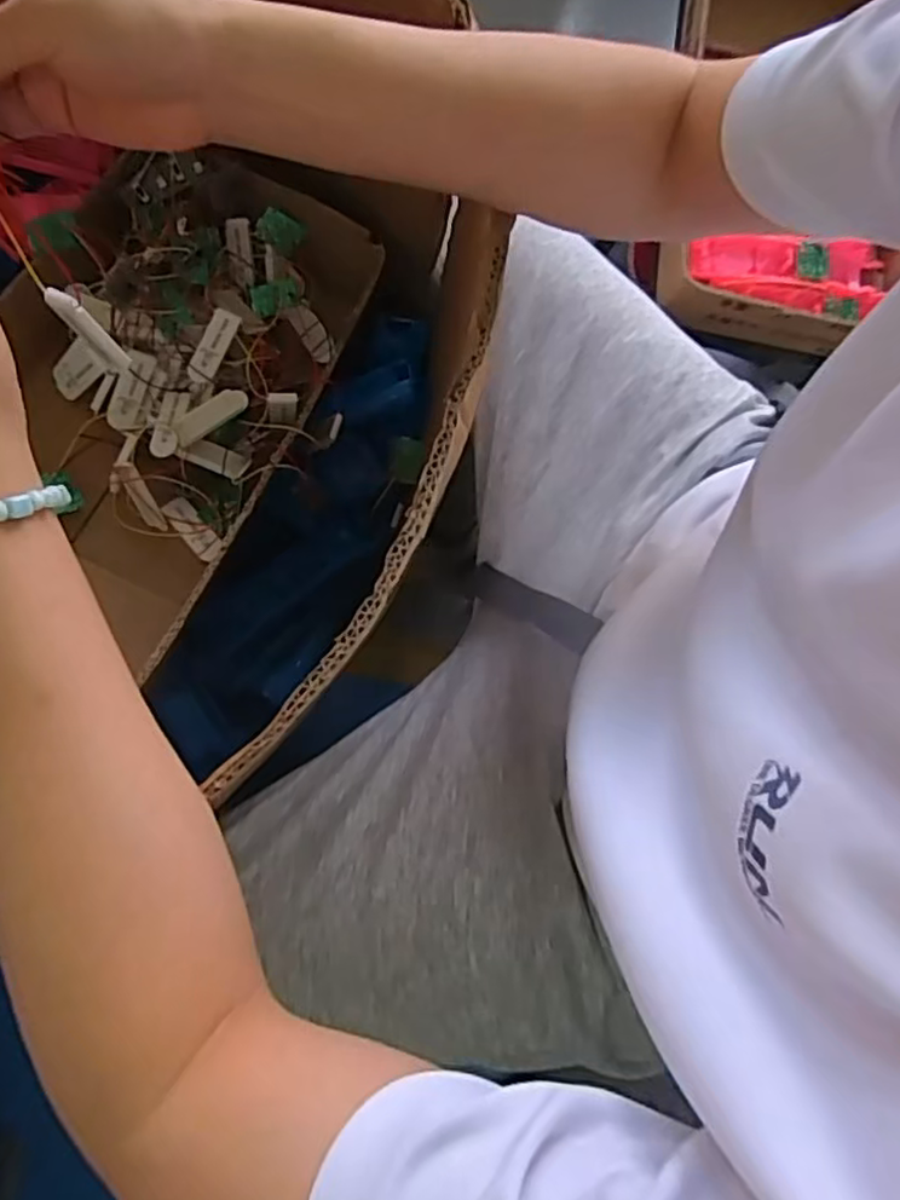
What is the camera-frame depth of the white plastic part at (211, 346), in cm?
57.8
